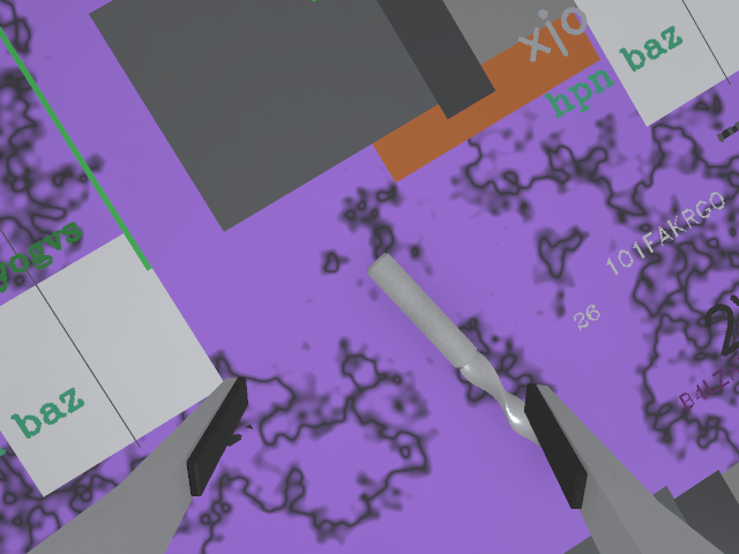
[INFO] camera range to pixel 422,134: 16 cm
[INFO] distance from camera to pixel 363,244: 16 cm
[INFO] camera range to pixel 440,189: 17 cm
[INFO] real distance pixel 44,104 to pixel 463,401: 18 cm
